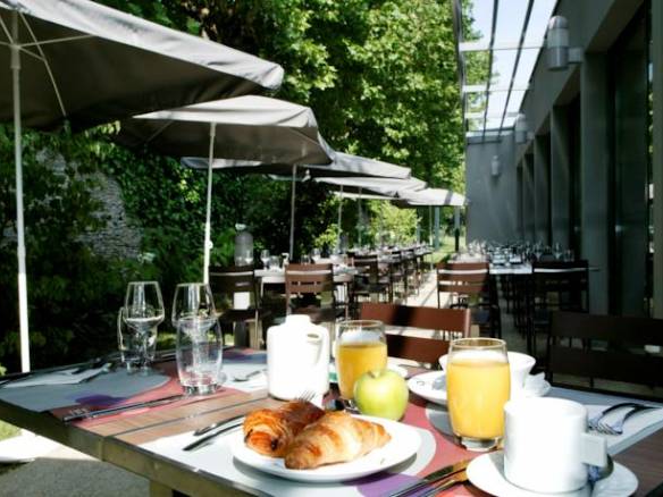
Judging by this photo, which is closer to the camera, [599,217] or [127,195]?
[599,217]

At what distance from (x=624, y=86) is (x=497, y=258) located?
2.51 meters

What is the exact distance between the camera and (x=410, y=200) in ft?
49.0

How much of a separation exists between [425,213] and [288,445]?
101 ft

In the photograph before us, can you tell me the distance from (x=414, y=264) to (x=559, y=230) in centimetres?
417

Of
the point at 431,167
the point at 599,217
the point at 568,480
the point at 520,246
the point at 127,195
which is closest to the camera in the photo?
the point at 568,480

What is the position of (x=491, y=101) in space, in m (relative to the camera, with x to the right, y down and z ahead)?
(3.66, -3.38, 14.88)

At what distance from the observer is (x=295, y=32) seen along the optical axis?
28.6ft

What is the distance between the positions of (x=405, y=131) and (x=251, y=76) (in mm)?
11603

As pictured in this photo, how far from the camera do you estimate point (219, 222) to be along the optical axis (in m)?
9.93

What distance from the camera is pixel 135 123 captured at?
4.69 metres

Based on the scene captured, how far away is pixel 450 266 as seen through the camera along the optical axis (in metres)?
5.99

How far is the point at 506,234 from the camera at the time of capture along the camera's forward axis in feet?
65.5

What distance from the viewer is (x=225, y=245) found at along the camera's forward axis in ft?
30.0

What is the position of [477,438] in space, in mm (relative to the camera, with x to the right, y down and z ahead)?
(239, 312, 1064)

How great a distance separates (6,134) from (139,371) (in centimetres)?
380

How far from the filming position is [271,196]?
1025cm

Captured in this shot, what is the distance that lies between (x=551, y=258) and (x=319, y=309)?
381 cm

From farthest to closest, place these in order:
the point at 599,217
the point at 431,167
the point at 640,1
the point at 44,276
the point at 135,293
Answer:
the point at 431,167
the point at 599,217
the point at 640,1
the point at 44,276
the point at 135,293

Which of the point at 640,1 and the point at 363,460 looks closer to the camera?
the point at 363,460

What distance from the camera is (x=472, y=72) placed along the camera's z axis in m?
22.7

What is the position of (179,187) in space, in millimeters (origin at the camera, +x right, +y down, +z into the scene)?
(-2139, -857, 9098)

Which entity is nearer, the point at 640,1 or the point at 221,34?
the point at 640,1
